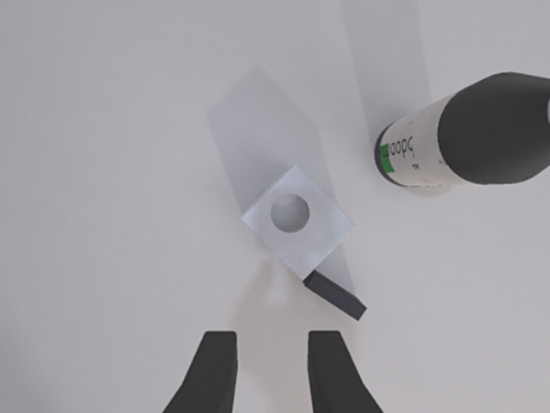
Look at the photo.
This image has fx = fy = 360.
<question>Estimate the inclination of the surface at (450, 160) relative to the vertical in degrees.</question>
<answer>approx. 0 degrees</answer>
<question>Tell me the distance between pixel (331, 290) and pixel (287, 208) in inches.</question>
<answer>approx. 3 inches</answer>
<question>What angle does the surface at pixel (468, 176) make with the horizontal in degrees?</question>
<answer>approx. 90 degrees</answer>
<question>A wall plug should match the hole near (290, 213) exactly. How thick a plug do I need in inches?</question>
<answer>approx. 1 inch</answer>
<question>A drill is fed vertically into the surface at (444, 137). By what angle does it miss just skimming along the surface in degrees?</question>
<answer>approx. 0 degrees</answer>
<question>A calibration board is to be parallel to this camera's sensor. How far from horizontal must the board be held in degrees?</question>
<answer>approx. 4 degrees</answer>
